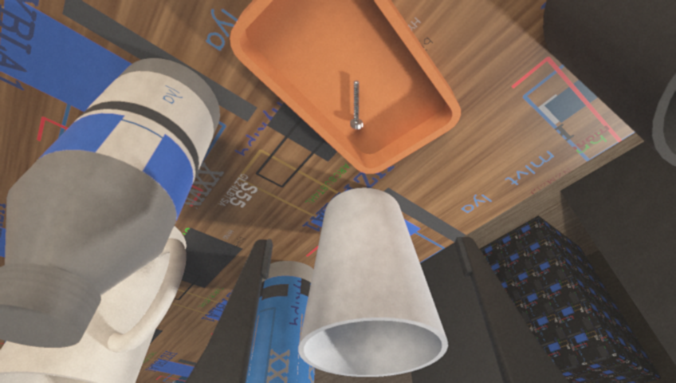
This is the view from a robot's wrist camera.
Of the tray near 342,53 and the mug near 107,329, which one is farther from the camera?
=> the mug
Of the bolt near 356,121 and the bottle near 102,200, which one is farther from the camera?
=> the bolt
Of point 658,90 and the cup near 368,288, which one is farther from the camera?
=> the cup near 368,288
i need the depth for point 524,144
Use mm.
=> around 217 millimetres
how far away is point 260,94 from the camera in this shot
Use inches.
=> around 7.6 inches
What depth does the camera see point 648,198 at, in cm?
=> around 115.0 centimetres
